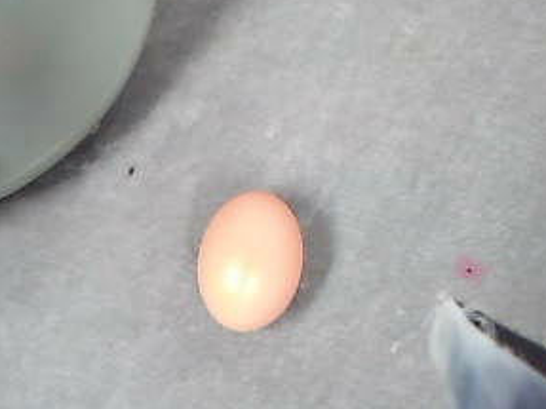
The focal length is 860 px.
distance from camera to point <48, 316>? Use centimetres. 38.6 cm from the camera.
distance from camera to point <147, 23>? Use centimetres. 39.8 cm from the camera.
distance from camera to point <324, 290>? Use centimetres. 37.2 cm from the camera.
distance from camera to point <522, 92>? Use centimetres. 39.0 cm from the camera.
